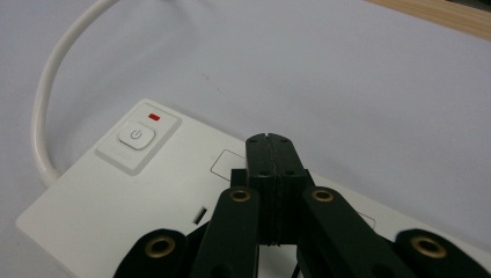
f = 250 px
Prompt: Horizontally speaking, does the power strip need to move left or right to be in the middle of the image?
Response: Right.

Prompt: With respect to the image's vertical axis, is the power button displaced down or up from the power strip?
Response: Up.

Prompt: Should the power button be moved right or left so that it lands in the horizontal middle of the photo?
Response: Right.

